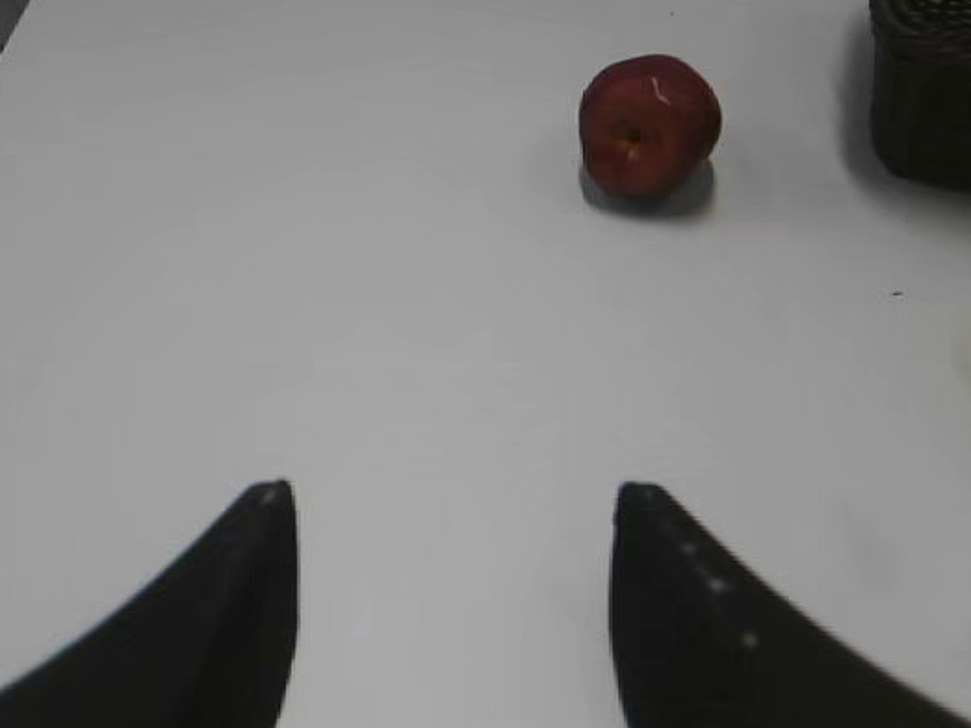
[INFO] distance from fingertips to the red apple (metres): 0.374
